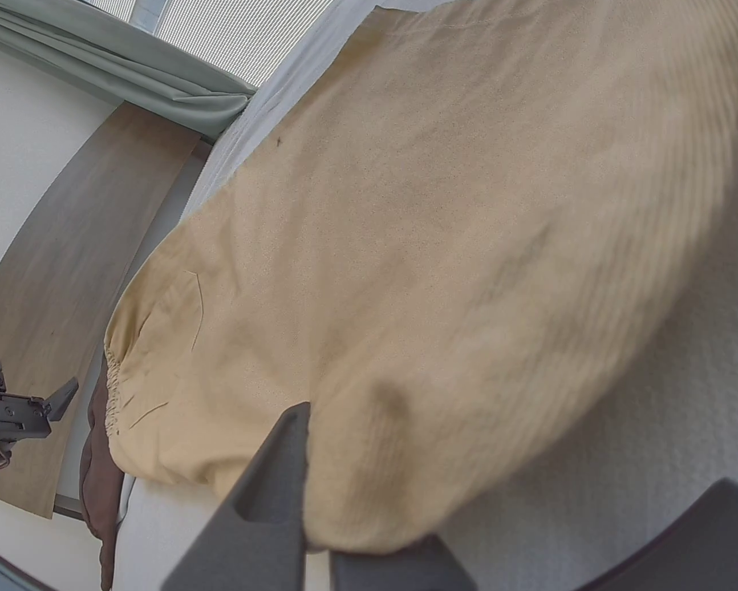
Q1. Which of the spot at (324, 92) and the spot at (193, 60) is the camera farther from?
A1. spot at (193, 60)

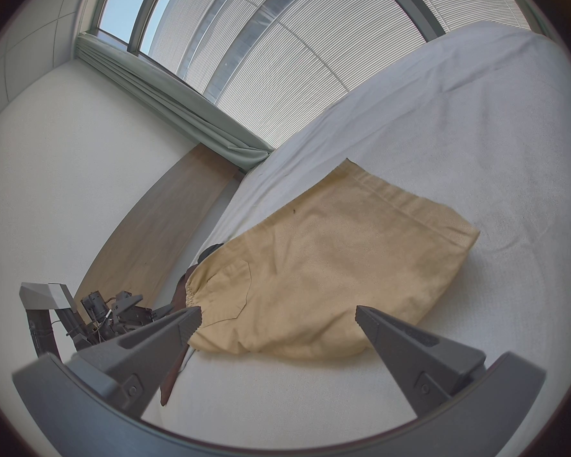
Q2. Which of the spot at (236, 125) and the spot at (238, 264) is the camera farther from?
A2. spot at (236, 125)

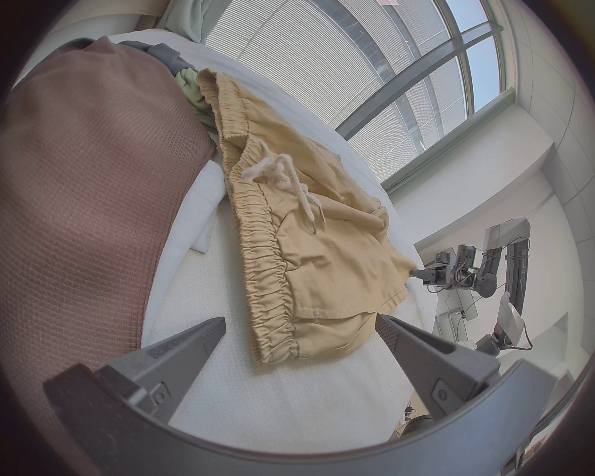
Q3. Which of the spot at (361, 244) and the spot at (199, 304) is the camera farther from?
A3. spot at (361, 244)

